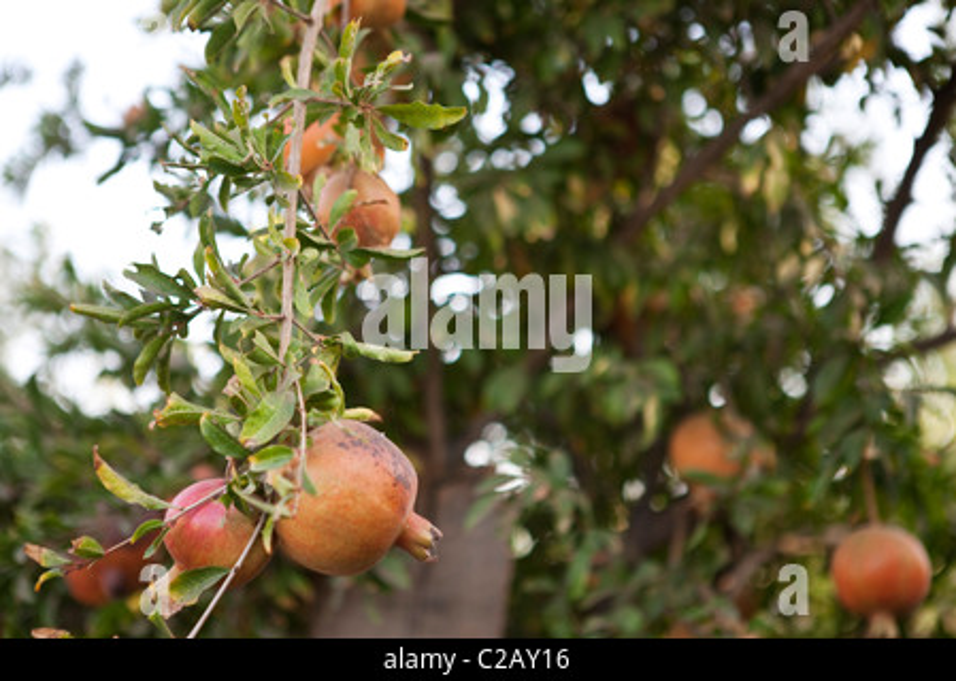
How far does the camera sit from the spot at pixel (237, 445) in centimetres?
Approximately 82.6 centimetres.
i need the depth for the green leaf at (424, 115)
Measure in centimetres.
It's 91.1 centimetres away.
how far away is the stem at (301, 445) from the camera in this shot
Measure in centimetres.
The stem at (301, 445) sits about 81.1 centimetres away.
